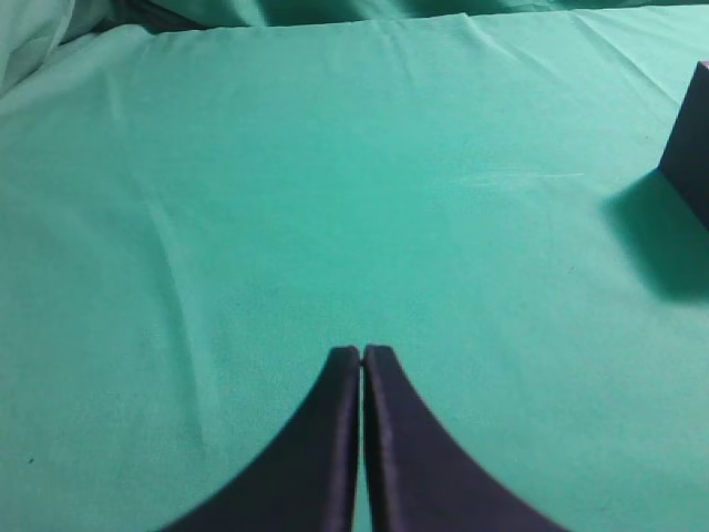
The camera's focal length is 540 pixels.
[request] Between the cube at x=694, y=140 and pixel x=501, y=334, what's closest to the camera? Tell me briefly.
[reply] I'd say pixel x=501, y=334.
[request] Which is nearest the camera out of pixel x=503, y=464 and pixel x=71, y=116? Tell me briefly.
[reply] Pixel x=503, y=464, by the look of it.
[request] Find the difference in distance from the camera, pixel x=394, y=308 versus pixel x=641, y=495. In inches, please. No need to be exact. Tell me briefly.
[reply] Pixel x=394, y=308 is 3 inches farther back.
[request] What's the z-distance of pixel x=658, y=289 from the camera in inches? No need to be exact. Tell me briefly.
[reply] I'd estimate 12 inches.
[request] Tell me how far into the scene pixel x=7, y=137 sits, measured from the camera. In inches, please. No need to be exact. Tell me briefly.
[reply] It's roughly 18 inches from the lens.
